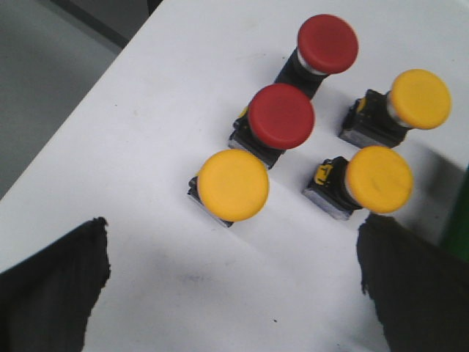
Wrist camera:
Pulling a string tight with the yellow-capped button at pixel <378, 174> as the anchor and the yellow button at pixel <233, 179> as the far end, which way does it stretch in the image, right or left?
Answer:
left
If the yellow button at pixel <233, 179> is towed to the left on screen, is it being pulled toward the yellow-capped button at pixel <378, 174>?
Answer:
no
